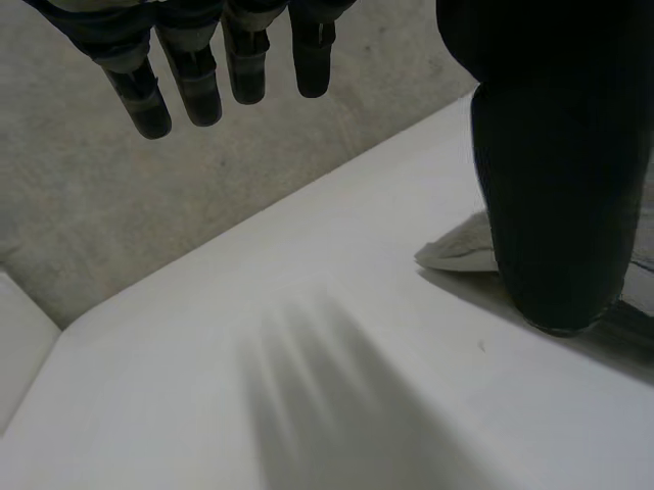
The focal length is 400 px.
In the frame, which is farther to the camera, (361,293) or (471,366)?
(361,293)

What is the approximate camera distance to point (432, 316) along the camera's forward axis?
269mm

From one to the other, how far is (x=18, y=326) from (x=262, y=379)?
17.56 inches

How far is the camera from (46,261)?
0.612m

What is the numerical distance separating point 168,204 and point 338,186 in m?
0.277

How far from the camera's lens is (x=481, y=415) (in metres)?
0.191

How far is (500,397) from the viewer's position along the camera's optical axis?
196mm

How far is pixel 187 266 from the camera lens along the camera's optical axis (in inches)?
24.24

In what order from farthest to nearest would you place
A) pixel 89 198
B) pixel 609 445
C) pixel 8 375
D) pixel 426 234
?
1. pixel 89 198
2. pixel 8 375
3. pixel 426 234
4. pixel 609 445

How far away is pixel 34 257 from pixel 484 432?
67.2 cm

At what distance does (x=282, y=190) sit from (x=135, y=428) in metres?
0.461

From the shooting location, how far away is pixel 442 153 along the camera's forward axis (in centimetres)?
55.0

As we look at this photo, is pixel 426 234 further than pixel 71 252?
No

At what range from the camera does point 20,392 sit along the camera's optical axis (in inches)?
18.55

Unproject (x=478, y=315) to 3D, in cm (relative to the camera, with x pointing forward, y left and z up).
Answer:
(25.0, -9.4, -4.2)

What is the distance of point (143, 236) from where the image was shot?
647 millimetres

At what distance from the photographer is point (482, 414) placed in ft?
0.629

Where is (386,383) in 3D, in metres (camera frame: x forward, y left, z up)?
(0.237, -0.035, -0.080)

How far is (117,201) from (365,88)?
45.1 centimetres

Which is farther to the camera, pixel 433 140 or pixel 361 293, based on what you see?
pixel 433 140

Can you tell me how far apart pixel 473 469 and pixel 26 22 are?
2.281 ft

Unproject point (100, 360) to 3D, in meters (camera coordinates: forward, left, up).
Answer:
(0.459, 0.262, -0.130)

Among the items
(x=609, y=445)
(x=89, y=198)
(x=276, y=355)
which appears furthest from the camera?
(x=89, y=198)
